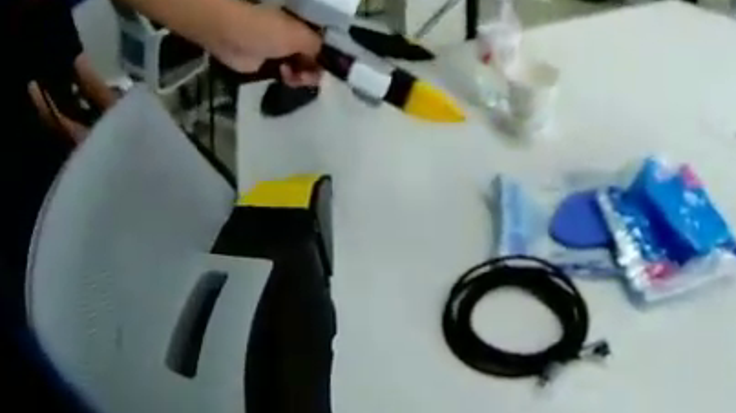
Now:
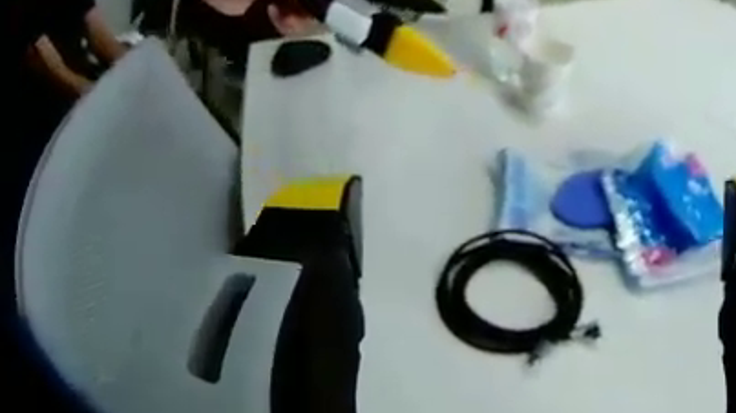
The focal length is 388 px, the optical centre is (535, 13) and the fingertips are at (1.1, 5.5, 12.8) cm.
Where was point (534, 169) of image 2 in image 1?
[529, 193]
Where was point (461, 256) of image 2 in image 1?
[463, 285]
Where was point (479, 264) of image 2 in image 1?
[482, 291]
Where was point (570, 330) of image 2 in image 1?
[578, 350]
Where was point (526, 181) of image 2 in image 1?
[522, 206]
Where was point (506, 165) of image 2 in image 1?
[501, 191]
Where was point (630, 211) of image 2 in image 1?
[629, 227]
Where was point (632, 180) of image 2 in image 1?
[627, 196]
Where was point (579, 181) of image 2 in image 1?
[575, 202]
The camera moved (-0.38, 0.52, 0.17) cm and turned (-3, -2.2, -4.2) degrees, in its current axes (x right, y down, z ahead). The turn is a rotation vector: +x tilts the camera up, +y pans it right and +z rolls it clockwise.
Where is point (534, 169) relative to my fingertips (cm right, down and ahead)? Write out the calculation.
Match in image 1: (529, 193)
Lens distortion: small
Corrected for the turn = (529, 193) rotated by (3, 2.2, 4.2) degrees = (532, 168)
Shift in x = 532 - 534 = -2 px, too small to triangulate
Estimated depth ≈ 36.8 cm
Right of the camera ≈ -0.1 cm
Down from the camera ≈ 15.7 cm
From the fingertips = (right, down, depth) - fingertips = (-0.1, 15.7, 36.8) - (1.1, 5.5, 12.8) = (-1.2, 10.2, 24.0) cm
Would the fingertips close on that exact spot? no
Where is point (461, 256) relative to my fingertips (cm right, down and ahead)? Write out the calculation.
Match in image 1: (463, 285)
Lens distortion: too large to triangulate
Estimated depth ≈ 26.2 cm
Right of the camera ≈ -6.0 cm
Down from the camera ≈ 19.5 cm
From the fingertips = (right, down, depth) - fingertips = (-6.0, 19.5, 26.2) - (1.1, 5.5, 12.8) = (-7.1, 14.0, 13.4) cm
Would the fingertips close on that exact spot? no
